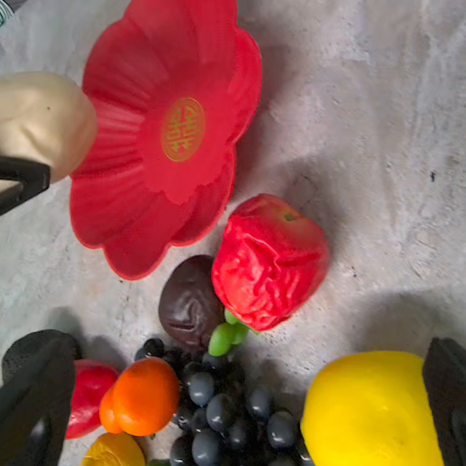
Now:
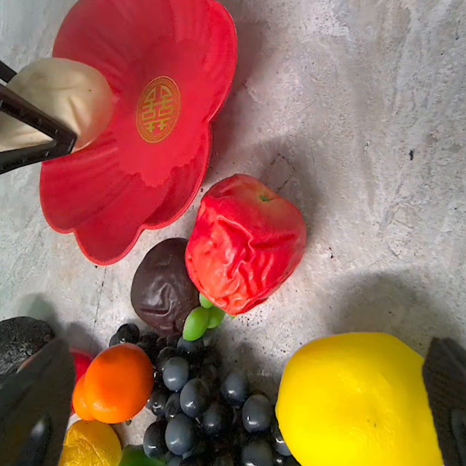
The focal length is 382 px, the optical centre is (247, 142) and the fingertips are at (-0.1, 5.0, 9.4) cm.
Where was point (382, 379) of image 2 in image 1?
[407, 397]
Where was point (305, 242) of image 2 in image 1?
[328, 261]
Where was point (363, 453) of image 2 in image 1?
out of view
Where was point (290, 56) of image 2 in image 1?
[312, 79]
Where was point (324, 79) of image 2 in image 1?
[346, 102]
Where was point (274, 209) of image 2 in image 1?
[298, 228]
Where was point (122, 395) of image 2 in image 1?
[150, 409]
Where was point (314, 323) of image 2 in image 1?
[338, 341]
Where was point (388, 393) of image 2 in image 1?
[414, 411]
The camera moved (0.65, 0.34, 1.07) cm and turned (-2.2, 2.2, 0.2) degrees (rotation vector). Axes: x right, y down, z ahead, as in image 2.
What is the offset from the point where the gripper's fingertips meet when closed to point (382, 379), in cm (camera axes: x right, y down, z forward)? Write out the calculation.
Match in image 1: (407, 397)
Lens distortion: small
Without the rotation = (407, 397) rotated by (2.2, -2.2, -0.2) degrees = (387, 372)
Parallax in y = 372 - 379 = -7 px, too small to triangulate
Estimated depth ~ 16.5 cm
Right of the camera ~ 5.8 cm
Down from the camera ~ 9.6 cm
Offset = (right, down, depth) - fingertips = (5.8, 9.6, 16.5) - (-0.1, 5.0, 9.4) = (5.9, 4.6, 7.1) cm
Between the fingers? no
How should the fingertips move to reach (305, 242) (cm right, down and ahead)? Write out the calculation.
Match in image 1: (328, 261)
Lens distortion: small
Without the rotation = (328, 261) rotated by (2.2, -2.2, -0.2) degrees = (312, 244)
Parallax in x = 312 - 305 = 7 px, too small to triangulate
Estimated depth ~ 23.4 cm
Right of the camera ~ 3.5 cm
Down from the camera ~ 5.7 cm
Offset = (right, down, depth) - fingertips = (3.5, 5.7, 23.4) - (-0.1, 5.0, 9.4) = (3.6, 0.7, 14.0) cm
Between the fingers? no
